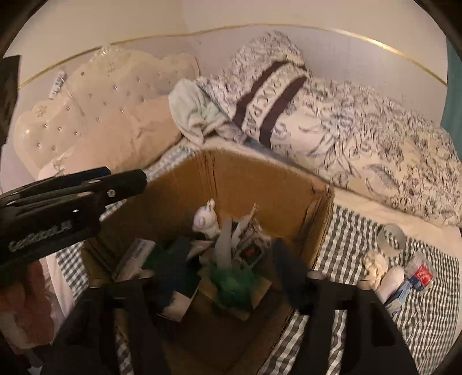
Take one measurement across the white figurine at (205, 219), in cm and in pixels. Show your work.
Actual span ≈ 4.3 cm
Endpoints: (193, 222), (217, 218)
Apparent span = √((217 − 193)² + (222 − 218)²) = 24 px
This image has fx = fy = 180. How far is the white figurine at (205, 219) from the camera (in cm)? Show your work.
Depth = focal length × actual span ÷ apparent span = 180 × 4.3 ÷ 24 = 32.2 cm
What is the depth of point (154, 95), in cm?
111.0
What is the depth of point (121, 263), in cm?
19.7
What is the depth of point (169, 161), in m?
0.544
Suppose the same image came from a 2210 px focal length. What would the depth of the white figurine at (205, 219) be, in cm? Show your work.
Depth = focal length × actual span ÷ apparent span = 2210 × 4.3 ÷ 24 = 396.0 cm
